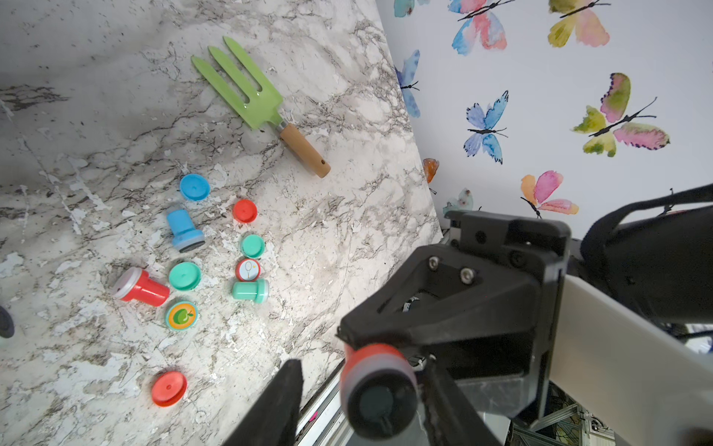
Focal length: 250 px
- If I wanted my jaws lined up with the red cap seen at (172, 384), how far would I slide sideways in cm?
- Around 17.6cm to the left.
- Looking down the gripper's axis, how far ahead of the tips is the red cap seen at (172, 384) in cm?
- 8.4cm or so.
